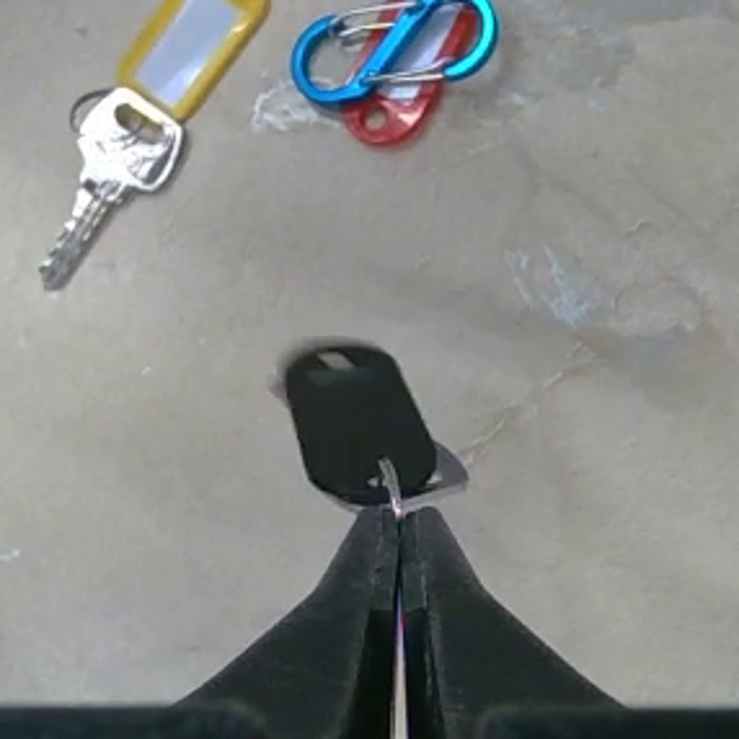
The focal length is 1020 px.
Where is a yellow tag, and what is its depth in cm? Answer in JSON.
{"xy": [215, 6], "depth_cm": 25.3}
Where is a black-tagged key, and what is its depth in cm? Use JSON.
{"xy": [357, 419], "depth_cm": 15.8}
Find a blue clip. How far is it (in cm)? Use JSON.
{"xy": [417, 9], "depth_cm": 24.1}
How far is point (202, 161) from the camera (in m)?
0.26
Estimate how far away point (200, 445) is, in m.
0.25
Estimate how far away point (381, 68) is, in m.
0.24
